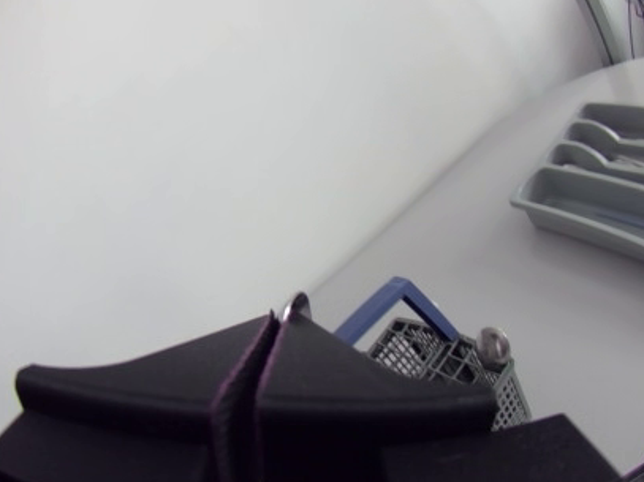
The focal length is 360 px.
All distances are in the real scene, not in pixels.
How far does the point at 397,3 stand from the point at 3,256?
0.991m

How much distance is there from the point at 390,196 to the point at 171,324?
1.743 feet

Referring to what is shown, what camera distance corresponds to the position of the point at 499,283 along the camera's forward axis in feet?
1.472

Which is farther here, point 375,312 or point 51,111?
point 51,111

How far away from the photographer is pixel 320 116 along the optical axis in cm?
65.6

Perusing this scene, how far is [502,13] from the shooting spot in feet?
2.319

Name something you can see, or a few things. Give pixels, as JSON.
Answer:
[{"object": "drawer organizer", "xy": [609, 234]}]

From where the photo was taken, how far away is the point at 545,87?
809 mm

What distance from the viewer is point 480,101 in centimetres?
75.4

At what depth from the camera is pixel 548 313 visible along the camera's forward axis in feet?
1.183

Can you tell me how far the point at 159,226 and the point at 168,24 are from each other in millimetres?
382

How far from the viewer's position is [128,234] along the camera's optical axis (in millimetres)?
606

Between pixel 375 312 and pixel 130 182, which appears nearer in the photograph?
pixel 375 312

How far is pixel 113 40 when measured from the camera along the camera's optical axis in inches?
19.42

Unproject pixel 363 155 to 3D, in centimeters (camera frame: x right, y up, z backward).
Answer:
(8.4, 17.1, -70.4)

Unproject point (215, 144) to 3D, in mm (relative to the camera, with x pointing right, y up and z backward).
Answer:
(-190, 175, -612)

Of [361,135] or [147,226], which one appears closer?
[147,226]

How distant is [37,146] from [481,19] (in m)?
1.020
